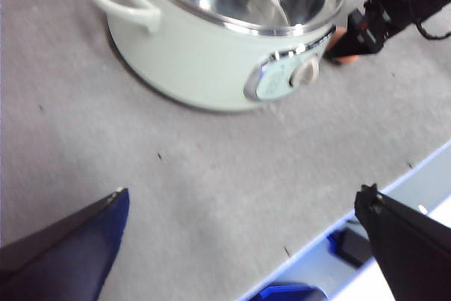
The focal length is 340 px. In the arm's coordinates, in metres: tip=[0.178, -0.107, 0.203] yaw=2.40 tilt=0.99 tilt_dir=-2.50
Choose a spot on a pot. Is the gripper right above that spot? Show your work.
Pot: at (226, 30)
Going straight down, the gripper lands at: (182, 291)
Error right in the image ≈ 0.001 m
Error up in the image ≈ 0.172 m
Image right, in the arm's axes = (cos(yaw), sin(yaw)) = (cos(2.40), sin(2.40)) = (-0.737, 0.675)
Image up, in the arm's axes = (-sin(yaw), cos(yaw)) = (-0.675, -0.737)
Move = error right · image right + error up · image up = 0.001 · (-0.737, 0.675) + 0.172 · (-0.675, -0.737) = (-0.117, -0.126) m
Goal = tip + move = (0.178, -0.107) + (-0.117, -0.126) = (0.061, -0.233) m
Length of the move = √((-0.117)² + (-0.126)²) = 0.172 m
Lined up (within 0.02 m)? 0.172 ≥ 0.02, so no
